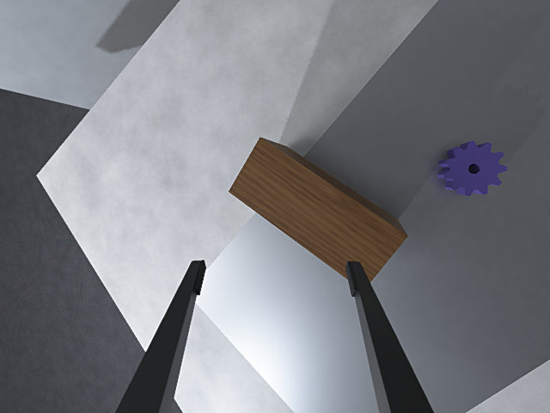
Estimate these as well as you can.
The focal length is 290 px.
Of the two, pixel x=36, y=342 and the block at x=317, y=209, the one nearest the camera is the block at x=317, y=209.
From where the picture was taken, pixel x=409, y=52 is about 10 inches away.
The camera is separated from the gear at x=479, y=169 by 9 inches.
